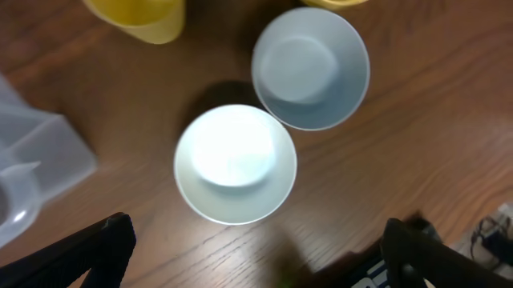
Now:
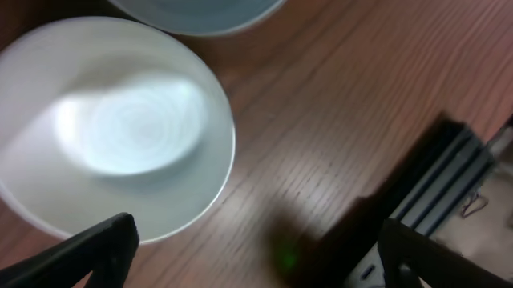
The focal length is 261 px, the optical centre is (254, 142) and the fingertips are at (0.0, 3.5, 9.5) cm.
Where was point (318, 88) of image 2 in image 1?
[339, 172]
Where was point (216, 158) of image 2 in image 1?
[273, 191]
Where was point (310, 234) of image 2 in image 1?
[309, 267]
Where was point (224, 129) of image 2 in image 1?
[287, 174]
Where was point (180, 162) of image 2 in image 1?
[248, 187]
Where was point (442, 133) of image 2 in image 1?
[415, 225]
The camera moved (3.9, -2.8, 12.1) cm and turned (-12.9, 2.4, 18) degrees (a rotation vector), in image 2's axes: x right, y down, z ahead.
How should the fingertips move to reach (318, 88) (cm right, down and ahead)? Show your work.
Match in image 1: (339, 172)
Lens distortion: small
Corrected for the turn = (339, 172) rotated by (12.9, -2.4, -18) degrees = (324, 88)
Disparity in x = 324 - 318 = 6 px, too small to triangulate
Depth ≈ 19.4 cm
Right of the camera = (x - centre x) × depth / focal length = (318 - 254) × 19.4 / 261 = 4.8 cm
Down from the camera = (y - centre y) × depth / focal length = (88 - 142) × 19.4 / 261 = -4.0 cm
From the fingertips = (right, down, depth) - fingertips = (4.8, -4.0, 19.4) - (0.0, 3.5, 9.5) = (4.8, -7.5, 9.9) cm
Between the fingers? no
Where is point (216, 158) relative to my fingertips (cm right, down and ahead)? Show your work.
Match in image 1: (273, 191)
Lens distortion: small
Corrected for the turn = (273, 191) rotated by (12.9, -2.4, -18) degrees = (267, 126)
Disparity in x = 267 - 216 = 51 px
Pixels from centre = 267 - 254 = 13 px
Depth = (focal length × move right - pixels from centre × move ahead) / disparity = (261 × 3.9 - 13 × 12.1) / 51 = (1017.9 - 157.3) / 51 = 860.6 / 51 = 16.9 cm
Right of the camera = (x - centre x) × depth / focal length = (216 - 254) × 16.9 / 261 = -2.5 cm
Down from the camera = (y - centre y) × depth / focal length = (158 - 142) × 16.9 / 261 = 1.0 cm
From the fingertips = (right, down, depth) - fingertips = (-2.5, 1.0, 16.9) - (0.0, 3.5, 9.5) = (-2.5, -2.5, 7.4) cm
Between the fingers? no
